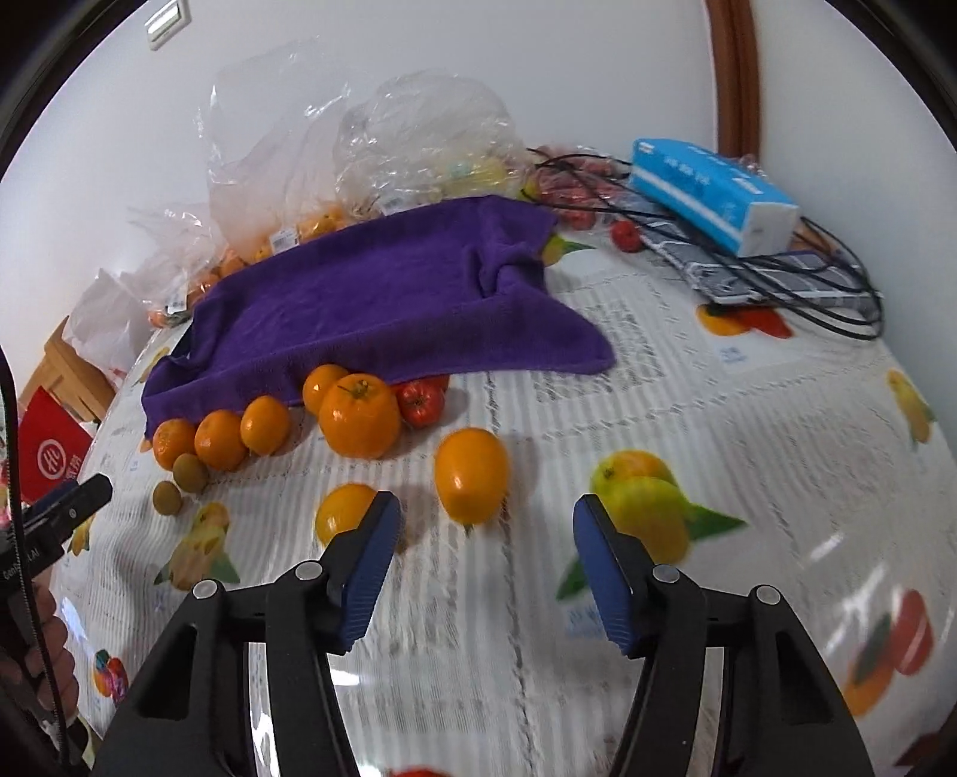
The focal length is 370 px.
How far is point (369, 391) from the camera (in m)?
0.172
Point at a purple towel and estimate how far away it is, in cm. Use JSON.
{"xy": [436, 290], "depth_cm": 27.1}
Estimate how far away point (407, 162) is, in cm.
30.5
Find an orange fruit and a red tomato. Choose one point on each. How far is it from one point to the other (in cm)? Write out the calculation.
Orange fruit: pixel (360, 422), depth: about 16.6 cm
Red tomato: pixel (420, 397), depth: about 18.5 cm
Offset across the image: about 2.8 cm
Depth offset = 18.5 - 16.6 = 1.9 cm
Straight-line distance = sqrt(offset across the image^2 + depth offset^2) = sqrt(2.8^2 + 1.9^2) = 3.4 cm
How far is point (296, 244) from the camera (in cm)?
39.0
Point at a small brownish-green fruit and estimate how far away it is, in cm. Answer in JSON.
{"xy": [191, 473], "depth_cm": 18.1}
